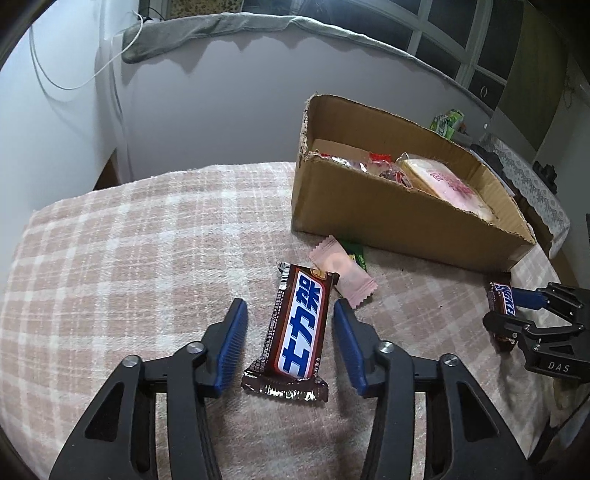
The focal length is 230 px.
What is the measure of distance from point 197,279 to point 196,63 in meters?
0.534

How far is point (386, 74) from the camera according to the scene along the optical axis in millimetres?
506

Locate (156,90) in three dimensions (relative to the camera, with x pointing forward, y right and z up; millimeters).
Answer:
(381, -328, 377)

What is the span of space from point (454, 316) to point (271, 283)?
14.6 centimetres

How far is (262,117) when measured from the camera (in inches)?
21.50

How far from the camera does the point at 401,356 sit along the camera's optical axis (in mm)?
70

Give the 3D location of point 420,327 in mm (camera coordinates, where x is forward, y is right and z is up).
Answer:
(132, 90, -57)

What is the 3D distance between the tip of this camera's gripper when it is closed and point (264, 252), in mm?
42

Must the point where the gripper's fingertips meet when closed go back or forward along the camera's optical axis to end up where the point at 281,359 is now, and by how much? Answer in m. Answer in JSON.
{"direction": "back", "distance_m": 0.036}

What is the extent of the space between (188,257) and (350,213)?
11.0 cm

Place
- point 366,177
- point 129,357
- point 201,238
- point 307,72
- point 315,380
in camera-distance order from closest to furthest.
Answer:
point 129,357 < point 315,380 < point 366,177 < point 201,238 < point 307,72

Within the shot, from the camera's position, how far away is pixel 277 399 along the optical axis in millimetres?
97

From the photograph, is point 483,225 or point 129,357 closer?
point 129,357

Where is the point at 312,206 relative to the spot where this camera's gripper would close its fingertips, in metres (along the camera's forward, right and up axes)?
(0.012, 0.014, 0.060)

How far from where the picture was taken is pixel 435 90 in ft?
1.863

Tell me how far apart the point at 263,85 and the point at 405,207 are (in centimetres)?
53.5

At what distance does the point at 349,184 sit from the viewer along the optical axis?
0.402 feet

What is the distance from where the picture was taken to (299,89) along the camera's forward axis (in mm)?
504

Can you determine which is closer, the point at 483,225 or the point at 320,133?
the point at 483,225

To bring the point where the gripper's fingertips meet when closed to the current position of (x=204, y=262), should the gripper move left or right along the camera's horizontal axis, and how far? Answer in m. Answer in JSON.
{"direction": "left", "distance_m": 0.055}

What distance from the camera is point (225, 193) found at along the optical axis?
0.181m

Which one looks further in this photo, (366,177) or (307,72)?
(307,72)

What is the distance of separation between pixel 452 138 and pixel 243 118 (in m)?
0.771

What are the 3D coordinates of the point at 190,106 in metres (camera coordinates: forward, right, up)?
(0.453, -0.253, 0.351)

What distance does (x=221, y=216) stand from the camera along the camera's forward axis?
16.5 centimetres

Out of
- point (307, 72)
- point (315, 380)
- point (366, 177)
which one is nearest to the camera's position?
point (315, 380)

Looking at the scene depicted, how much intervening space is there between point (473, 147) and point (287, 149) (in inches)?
34.22
